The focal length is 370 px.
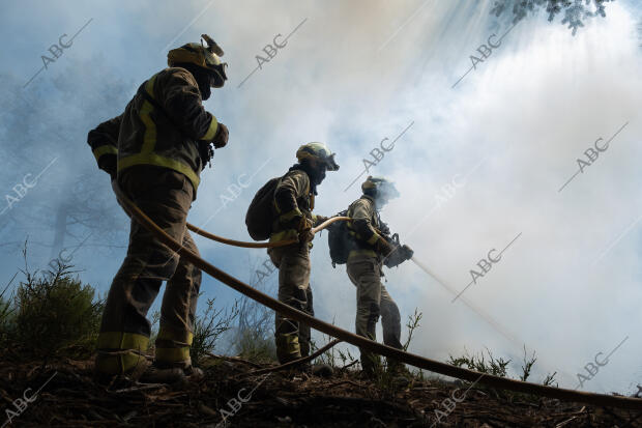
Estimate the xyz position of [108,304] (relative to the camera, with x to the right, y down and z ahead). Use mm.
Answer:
(-1402, 593, 2428)

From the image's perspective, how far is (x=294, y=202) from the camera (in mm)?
4719

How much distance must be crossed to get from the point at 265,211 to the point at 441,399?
10.4 feet

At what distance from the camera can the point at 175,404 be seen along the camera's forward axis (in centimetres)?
209

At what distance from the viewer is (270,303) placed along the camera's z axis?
235 centimetres

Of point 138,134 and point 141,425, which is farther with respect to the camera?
point 138,134

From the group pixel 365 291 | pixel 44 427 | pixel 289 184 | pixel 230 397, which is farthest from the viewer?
pixel 365 291

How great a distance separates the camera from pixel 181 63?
137 inches

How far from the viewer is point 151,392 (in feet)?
7.77

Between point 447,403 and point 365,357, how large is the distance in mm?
2298

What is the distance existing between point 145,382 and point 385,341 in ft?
15.1

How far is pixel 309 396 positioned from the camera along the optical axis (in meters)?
2.28

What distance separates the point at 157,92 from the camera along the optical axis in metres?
3.10

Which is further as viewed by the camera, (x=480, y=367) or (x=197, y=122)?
(x=480, y=367)

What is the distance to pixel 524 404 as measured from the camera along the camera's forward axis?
2.98 metres

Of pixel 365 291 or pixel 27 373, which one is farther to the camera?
pixel 365 291

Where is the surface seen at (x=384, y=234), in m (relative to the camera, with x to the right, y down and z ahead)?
(1.20, 0.39, 6.95)

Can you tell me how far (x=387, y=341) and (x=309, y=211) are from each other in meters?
2.77

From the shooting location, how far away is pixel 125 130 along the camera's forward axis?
10.3 feet

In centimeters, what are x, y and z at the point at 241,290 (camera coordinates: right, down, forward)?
(-52, 51, 244)

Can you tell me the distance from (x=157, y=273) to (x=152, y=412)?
92 centimetres

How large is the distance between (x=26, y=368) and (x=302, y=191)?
3374 millimetres

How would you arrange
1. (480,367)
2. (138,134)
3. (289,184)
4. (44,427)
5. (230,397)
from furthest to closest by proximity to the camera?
(289,184), (480,367), (138,134), (230,397), (44,427)
